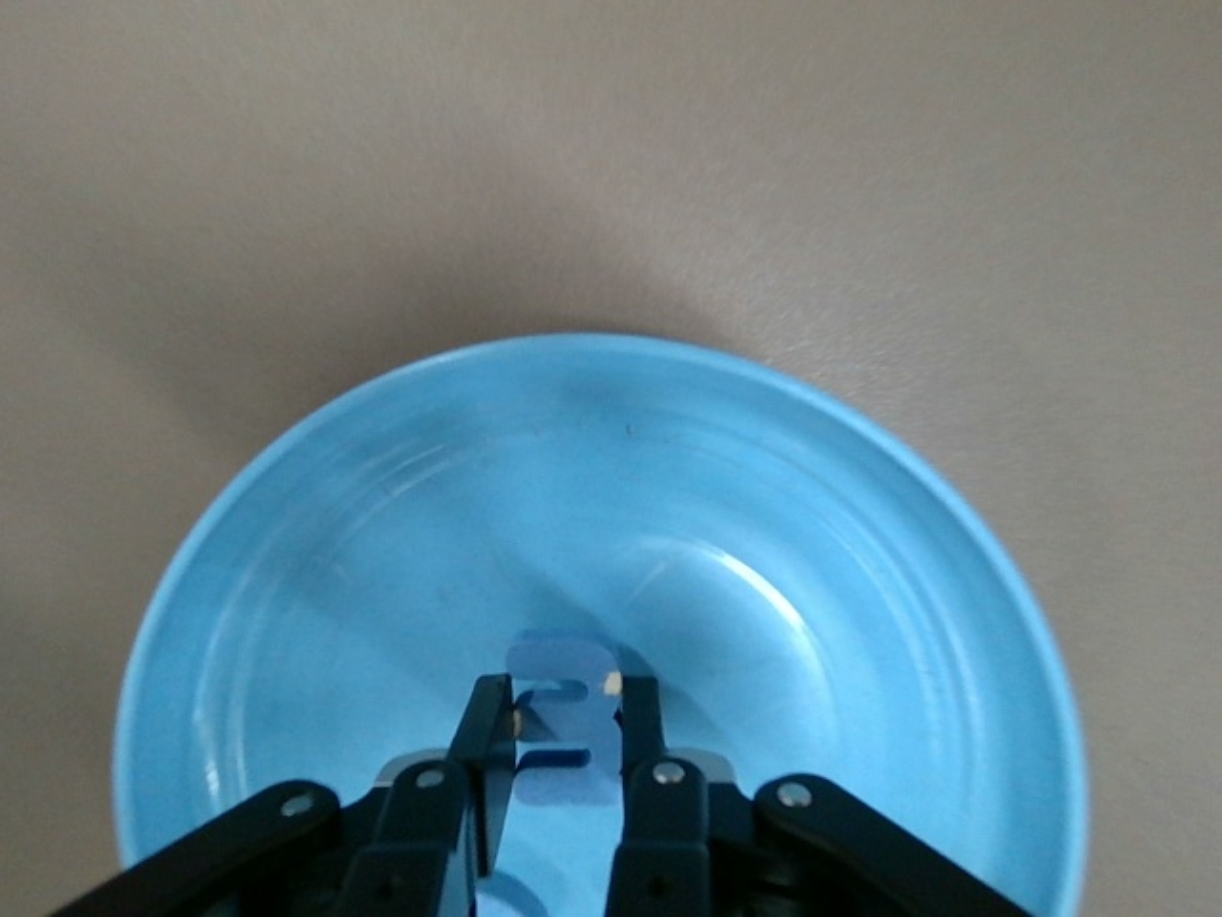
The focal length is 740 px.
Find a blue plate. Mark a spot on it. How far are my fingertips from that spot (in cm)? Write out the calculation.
Where the fingertips would meet: pixel (566, 730), depth ≈ 16.4 cm
Blue plate: pixel (669, 501), depth ≈ 16.3 cm
Ahead = object depth − fingertip depth = 16.3 − 16.4 = -0.1 cm
Right of the fingertips ≈ 2.3 cm
Down from the fingertips ≈ -5.1 cm
Distance = √(ahead² + right² + down²) = √((-0.1)² + 2.3² + (-5.1)²) = 5.6 cm
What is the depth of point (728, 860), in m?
0.106
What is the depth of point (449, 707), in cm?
17.0
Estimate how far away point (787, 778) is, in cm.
11.6
